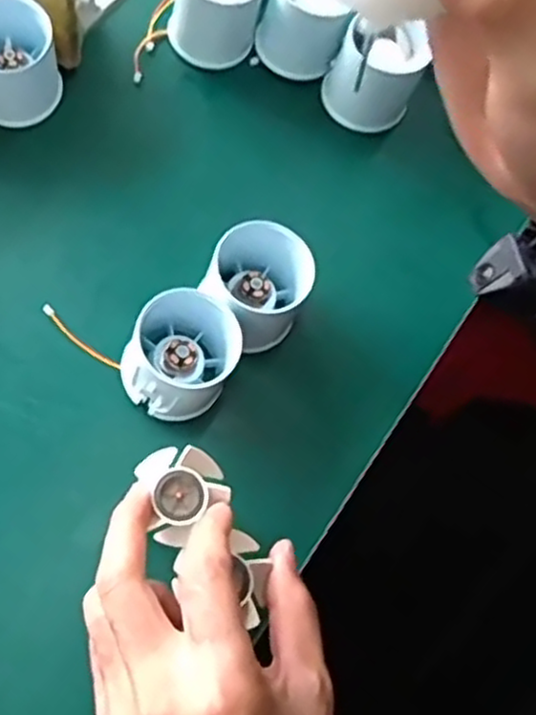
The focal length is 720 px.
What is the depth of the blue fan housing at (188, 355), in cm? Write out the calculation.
Endpoints: (211, 297), (149, 415)
Actual span ~ 6.9 cm
Span in pixels = sqrt((211 - 149)**2 + (415 - 297)**2) = 133 px
Depth = focal length * actual span / span in pixels = 720 * 6.9 / 133 = 37.4 cm
